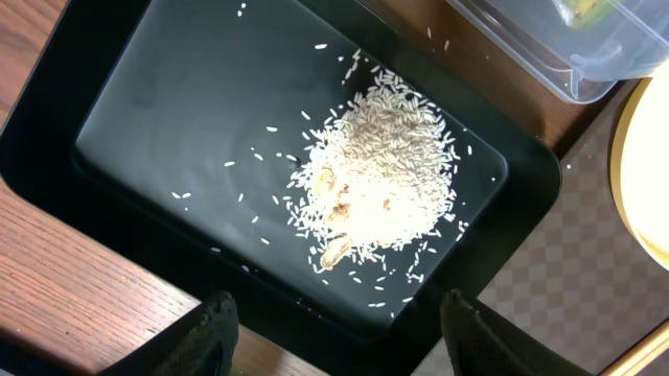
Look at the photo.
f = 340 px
Operator: Do you need to move left to be aligned with the black tray at pixel <100, 179>? (yes/no)
Robot: Yes.
Operator: The black tray at pixel <100, 179>: still ahead of the fingertips after they advance 11 in in the direction they face? (yes/no)
Robot: No.
